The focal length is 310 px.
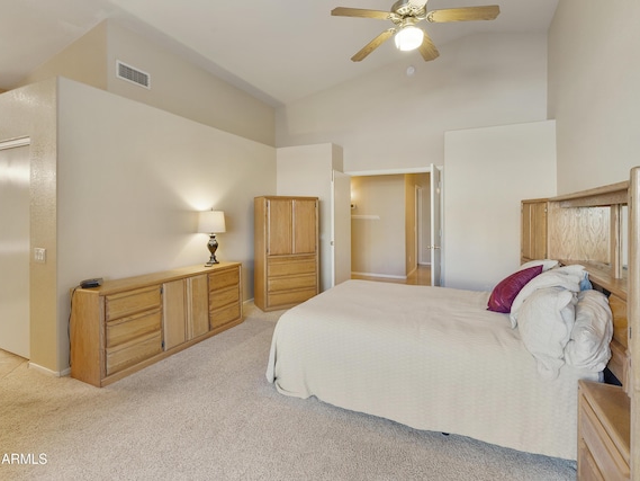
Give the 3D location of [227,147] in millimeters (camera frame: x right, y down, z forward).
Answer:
(-1287, -1314, 4361)

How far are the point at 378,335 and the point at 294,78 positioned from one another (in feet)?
14.5

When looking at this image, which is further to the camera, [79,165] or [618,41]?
[79,165]

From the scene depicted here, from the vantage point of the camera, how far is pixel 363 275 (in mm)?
7167

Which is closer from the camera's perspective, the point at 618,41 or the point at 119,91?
the point at 618,41

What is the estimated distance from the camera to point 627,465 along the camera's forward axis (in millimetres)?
1008

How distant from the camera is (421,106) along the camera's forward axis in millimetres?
4789

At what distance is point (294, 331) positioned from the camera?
2.22 metres

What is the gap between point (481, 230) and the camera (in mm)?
3985

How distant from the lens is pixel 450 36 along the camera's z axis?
436cm

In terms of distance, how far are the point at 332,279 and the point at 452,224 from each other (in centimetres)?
198

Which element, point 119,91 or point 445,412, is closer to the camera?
point 445,412

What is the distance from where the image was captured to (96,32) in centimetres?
338

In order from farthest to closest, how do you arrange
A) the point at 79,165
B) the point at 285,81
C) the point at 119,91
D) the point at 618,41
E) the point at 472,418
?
the point at 285,81, the point at 119,91, the point at 79,165, the point at 618,41, the point at 472,418

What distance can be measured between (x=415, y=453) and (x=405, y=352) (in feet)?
1.77

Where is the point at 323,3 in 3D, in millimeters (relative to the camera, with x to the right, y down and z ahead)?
(44, -2576, 3358)

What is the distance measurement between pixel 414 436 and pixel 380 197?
571 centimetres

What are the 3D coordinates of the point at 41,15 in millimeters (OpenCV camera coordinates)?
(-2793, -2260, 3155)

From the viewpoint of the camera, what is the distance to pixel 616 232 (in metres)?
1.75

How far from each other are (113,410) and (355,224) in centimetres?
584

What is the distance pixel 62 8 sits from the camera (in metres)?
3.11

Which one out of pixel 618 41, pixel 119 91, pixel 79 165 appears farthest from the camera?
pixel 119 91

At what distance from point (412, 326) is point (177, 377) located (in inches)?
77.5
